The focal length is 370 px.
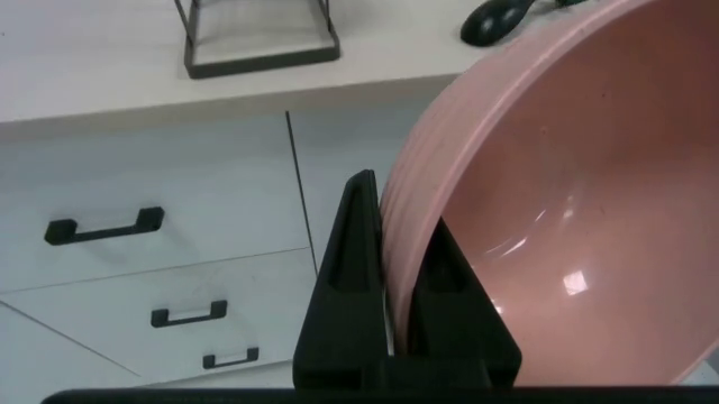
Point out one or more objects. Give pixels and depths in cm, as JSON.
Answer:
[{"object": "pink bowl", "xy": [562, 202], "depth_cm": 15.7}]

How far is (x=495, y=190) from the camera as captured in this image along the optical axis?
148 mm

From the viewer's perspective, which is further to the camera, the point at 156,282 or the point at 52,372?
the point at 52,372

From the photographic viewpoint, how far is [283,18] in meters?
0.288

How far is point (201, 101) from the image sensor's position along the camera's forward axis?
0.754 feet

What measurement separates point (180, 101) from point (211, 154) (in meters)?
0.050

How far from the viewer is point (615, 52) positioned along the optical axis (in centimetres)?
11.5

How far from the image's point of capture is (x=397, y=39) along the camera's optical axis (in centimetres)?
27.2

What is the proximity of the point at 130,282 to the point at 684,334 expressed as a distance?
1.493ft

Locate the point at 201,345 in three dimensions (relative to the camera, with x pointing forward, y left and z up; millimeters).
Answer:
(577, 246, -213)

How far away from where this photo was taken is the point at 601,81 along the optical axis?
12.5 cm

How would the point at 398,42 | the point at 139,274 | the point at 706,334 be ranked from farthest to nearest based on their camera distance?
the point at 139,274, the point at 398,42, the point at 706,334

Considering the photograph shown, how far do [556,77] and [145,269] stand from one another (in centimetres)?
40.5

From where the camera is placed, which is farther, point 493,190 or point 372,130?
point 372,130

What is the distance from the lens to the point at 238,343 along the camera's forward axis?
598 mm

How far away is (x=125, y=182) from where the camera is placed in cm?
28.1

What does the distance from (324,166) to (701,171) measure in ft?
0.753

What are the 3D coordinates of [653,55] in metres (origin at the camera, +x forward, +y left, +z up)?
(0.117, -0.096, 0.050)
